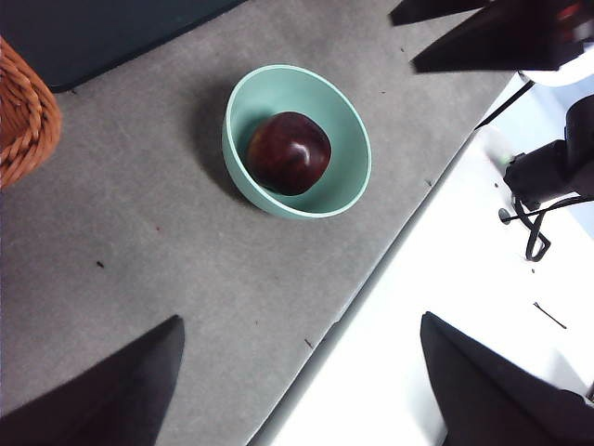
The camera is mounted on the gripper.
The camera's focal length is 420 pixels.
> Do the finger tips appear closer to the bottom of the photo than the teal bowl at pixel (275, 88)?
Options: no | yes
yes
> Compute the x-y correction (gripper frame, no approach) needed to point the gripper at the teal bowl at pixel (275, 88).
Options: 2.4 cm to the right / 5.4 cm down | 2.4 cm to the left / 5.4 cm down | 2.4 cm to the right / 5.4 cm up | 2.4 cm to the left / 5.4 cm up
2.4 cm to the left / 5.4 cm up
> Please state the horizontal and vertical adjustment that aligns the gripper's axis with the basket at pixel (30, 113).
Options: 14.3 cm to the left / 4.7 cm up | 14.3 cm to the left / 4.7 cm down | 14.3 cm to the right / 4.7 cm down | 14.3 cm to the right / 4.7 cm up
14.3 cm to the left / 4.7 cm up
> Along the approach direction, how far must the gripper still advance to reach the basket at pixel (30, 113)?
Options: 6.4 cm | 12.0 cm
12.0 cm
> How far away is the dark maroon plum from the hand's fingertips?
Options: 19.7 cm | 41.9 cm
19.7 cm
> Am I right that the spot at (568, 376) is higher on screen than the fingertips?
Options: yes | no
no
